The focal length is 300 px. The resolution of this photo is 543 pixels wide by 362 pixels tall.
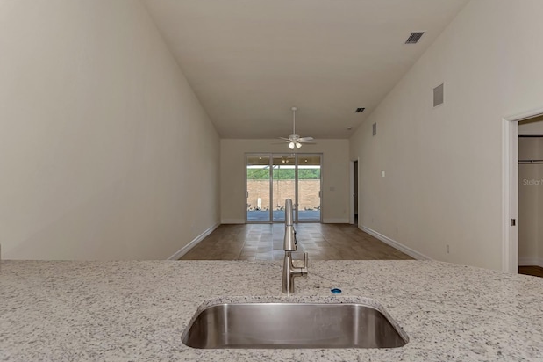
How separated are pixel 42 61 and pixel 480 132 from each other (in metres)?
4.20

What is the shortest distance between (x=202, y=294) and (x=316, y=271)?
1.61 ft

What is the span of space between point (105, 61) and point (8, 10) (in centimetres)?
104

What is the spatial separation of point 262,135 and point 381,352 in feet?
30.1

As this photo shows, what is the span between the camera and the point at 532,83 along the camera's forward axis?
270 centimetres

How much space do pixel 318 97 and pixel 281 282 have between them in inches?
235

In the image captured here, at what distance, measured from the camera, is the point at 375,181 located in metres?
7.22

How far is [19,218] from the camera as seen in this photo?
6.02 feet

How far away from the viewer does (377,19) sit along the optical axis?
12.8 feet

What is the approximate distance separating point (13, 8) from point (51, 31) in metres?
0.29

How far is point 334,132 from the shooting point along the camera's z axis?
9.19 meters

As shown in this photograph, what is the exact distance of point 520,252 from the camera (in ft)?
13.9

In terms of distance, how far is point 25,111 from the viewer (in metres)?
1.87

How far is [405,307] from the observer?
0.92 meters

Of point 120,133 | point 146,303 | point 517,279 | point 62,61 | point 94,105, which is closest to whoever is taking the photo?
point 146,303

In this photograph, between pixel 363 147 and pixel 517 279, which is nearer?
pixel 517 279

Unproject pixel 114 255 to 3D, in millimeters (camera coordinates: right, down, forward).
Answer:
(-1534, 724, 2922)

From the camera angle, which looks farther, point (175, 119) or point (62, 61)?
point (175, 119)

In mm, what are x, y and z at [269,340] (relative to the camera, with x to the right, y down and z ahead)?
(-6, 544, 1016)

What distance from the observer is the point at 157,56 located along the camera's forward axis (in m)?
4.20

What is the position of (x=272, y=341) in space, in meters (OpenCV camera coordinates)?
(0.00, 0.55, 1.02)

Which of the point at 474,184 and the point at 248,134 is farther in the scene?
the point at 248,134

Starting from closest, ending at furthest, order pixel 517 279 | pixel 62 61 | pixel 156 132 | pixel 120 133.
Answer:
pixel 517 279, pixel 62 61, pixel 120 133, pixel 156 132
